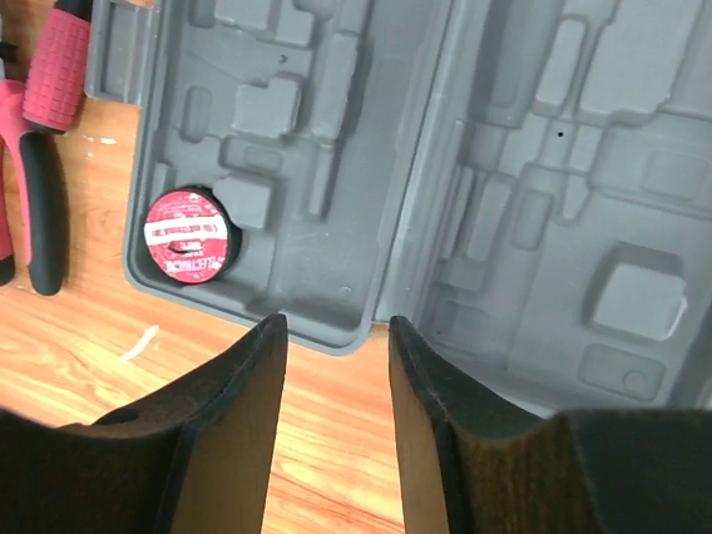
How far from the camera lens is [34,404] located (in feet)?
0.94

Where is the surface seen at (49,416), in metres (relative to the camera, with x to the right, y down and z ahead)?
(-0.180, 0.088, 0.285)

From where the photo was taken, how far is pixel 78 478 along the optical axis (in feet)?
0.15

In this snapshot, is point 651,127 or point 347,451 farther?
point 347,451

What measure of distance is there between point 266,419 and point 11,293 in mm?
240

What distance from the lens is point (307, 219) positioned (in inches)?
8.49

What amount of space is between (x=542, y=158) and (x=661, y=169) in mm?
43

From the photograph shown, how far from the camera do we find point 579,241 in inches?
7.39

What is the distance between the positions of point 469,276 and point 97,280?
0.20 metres

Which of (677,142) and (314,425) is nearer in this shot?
(677,142)

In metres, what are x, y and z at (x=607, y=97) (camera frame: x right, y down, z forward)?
(0.087, -0.059, 0.168)

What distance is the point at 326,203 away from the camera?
210 mm

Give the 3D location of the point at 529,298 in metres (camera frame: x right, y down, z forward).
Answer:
(0.070, 0.013, 0.196)

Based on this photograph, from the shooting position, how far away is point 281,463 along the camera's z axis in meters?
0.25

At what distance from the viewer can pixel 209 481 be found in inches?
2.88

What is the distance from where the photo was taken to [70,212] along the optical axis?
0.26m

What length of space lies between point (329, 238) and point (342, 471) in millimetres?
116

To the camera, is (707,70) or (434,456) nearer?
(434,456)

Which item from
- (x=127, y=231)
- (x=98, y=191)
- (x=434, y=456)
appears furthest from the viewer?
(x=98, y=191)

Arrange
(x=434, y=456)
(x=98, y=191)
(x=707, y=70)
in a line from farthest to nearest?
(x=98, y=191), (x=707, y=70), (x=434, y=456)

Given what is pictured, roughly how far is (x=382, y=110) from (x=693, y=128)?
114 mm

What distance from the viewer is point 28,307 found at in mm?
276

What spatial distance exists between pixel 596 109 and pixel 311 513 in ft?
0.73
